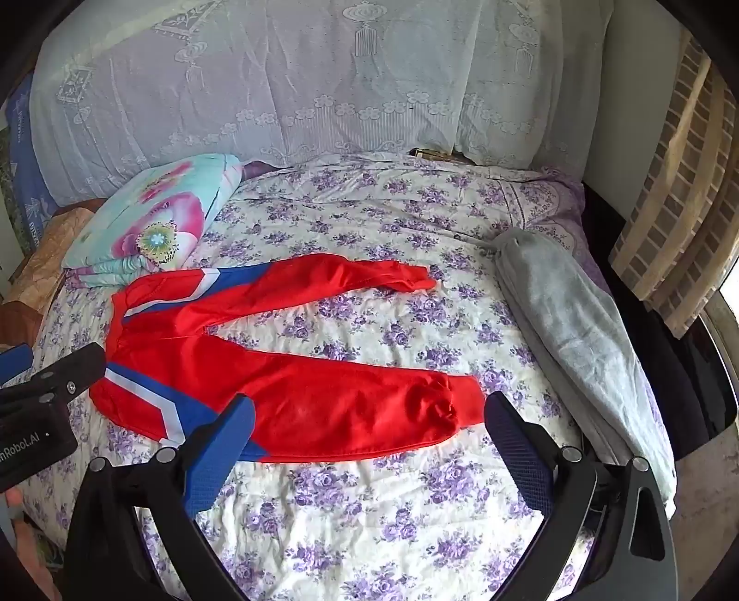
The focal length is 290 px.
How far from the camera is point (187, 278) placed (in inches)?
18.10

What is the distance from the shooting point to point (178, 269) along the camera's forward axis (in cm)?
47.1

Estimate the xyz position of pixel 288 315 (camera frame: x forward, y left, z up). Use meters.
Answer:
(0.457, 0.136, -0.002)

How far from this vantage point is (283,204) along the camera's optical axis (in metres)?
0.645

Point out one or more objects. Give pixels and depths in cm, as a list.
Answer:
- grey folded cloth [578,333]: 40.8 cm

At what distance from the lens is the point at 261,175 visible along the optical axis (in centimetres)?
71.6

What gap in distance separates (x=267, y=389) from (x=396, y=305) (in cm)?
25.4

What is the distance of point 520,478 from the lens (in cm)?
7.6

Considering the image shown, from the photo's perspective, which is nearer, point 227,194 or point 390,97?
point 390,97

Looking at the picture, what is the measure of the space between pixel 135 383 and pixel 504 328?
2.097 ft

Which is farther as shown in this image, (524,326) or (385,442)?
(524,326)

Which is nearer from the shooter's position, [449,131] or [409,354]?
[409,354]

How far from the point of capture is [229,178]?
2.045 ft

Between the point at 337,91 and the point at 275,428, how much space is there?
2.348ft

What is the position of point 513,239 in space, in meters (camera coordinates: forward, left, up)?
(0.538, -0.303, 0.159)

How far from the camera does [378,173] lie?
633 mm

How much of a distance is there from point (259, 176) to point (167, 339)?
553 millimetres

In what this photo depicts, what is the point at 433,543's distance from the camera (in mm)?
250
